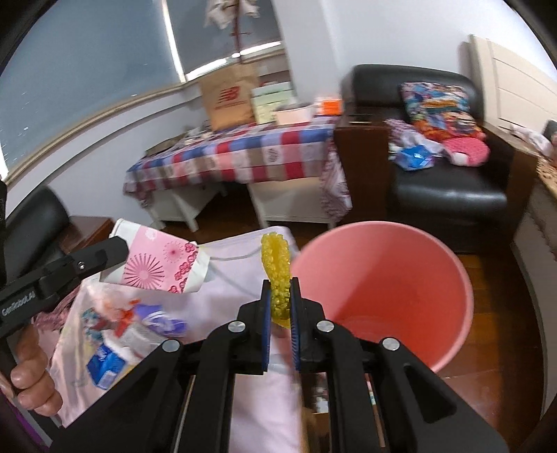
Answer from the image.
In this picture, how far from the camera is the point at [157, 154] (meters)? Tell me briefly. In camera coordinates, the point at [157, 154] has a depth of 1.160 meters.
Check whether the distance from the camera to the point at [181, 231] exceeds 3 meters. No
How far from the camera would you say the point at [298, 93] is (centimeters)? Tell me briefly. The distance from the camera to the point at [298, 93] is 110.2 centimeters.
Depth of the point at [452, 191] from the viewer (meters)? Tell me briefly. From where the picture was taken, the point at [452, 191] is about 0.575 meters away.
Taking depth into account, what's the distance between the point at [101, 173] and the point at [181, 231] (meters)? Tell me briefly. Straight-line distance, the point at [101, 173] to the point at [181, 231]: 0.711 meters.
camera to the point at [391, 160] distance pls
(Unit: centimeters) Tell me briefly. From the lens, the point at [391, 160] is about 71.7 centimeters away.
